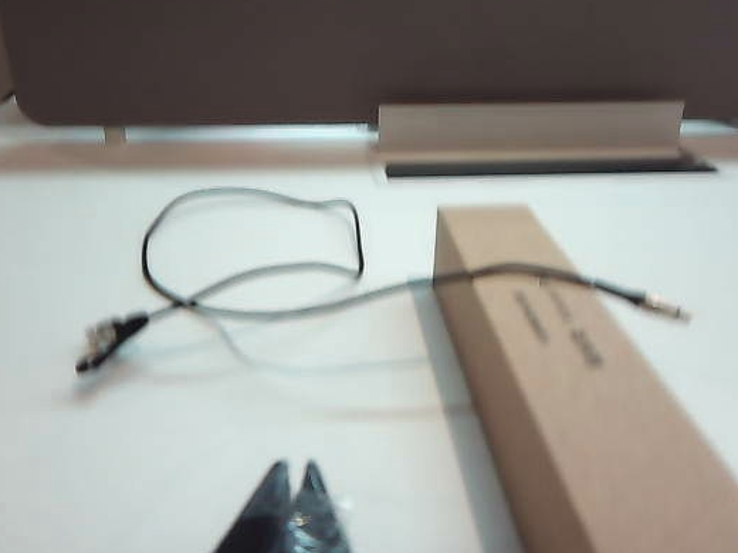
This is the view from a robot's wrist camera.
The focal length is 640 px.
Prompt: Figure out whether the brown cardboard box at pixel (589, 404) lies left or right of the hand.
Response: Going by the photo, right.

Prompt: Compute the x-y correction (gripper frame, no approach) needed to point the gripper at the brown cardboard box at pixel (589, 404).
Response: The gripper should go 0.105 m right and 0.121 m down.

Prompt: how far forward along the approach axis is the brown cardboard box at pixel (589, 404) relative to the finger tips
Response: Close to 0.137 m.

